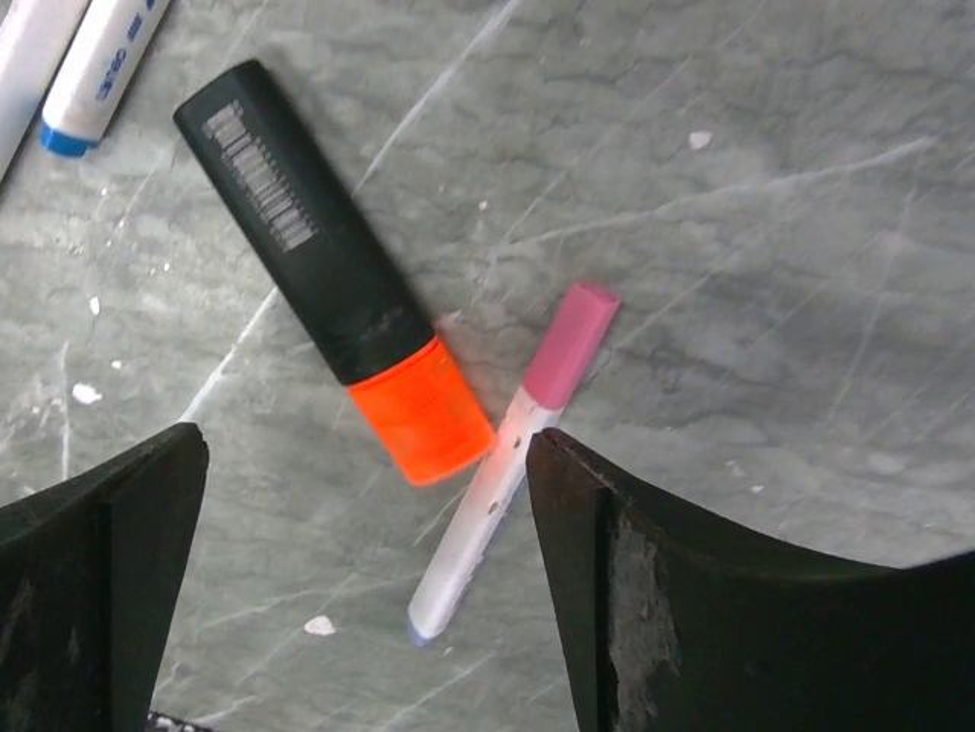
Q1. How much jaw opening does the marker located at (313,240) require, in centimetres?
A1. About 2.6 centimetres.

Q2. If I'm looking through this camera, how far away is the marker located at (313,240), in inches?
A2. About 5.8 inches.

